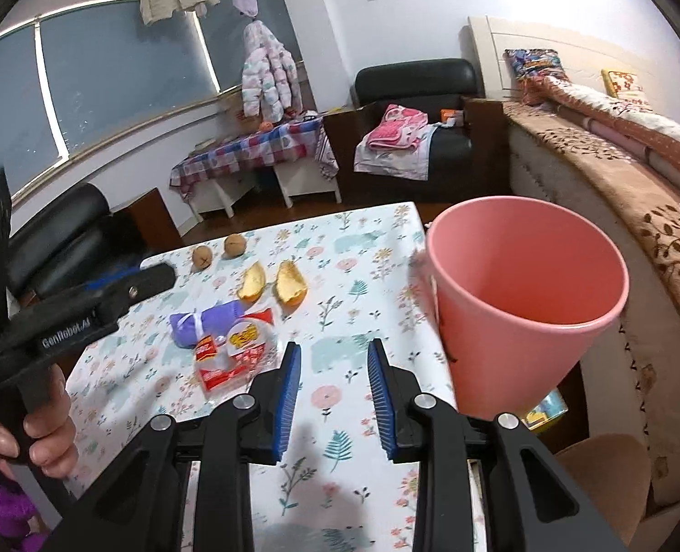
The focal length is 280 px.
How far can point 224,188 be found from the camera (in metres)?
1.887

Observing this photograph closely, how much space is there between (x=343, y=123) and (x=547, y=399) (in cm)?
139.7

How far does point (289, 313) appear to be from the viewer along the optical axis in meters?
0.290

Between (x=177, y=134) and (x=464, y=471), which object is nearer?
(x=464, y=471)

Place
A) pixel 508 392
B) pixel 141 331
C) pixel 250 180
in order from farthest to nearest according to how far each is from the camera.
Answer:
1. pixel 250 180
2. pixel 141 331
3. pixel 508 392

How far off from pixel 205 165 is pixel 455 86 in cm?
174.4

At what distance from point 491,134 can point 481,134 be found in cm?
5.1

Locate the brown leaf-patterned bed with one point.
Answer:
(604, 158)

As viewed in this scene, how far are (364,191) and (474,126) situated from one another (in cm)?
69.2

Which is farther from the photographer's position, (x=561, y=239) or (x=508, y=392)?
(x=561, y=239)

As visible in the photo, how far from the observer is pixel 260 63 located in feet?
4.471

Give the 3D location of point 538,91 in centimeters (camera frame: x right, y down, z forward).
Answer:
(106.8, -98.3, 96.5)

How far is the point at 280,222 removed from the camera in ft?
5.536

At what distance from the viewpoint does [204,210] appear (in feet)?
6.691

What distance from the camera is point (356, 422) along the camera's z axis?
0.589ft

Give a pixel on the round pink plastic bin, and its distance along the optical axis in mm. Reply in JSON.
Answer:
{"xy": [523, 304], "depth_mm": 356}

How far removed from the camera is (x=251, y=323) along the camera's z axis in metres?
0.246

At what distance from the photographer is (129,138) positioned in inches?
53.68

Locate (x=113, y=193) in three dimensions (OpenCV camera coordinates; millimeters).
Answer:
(-1494, -555, 1354)
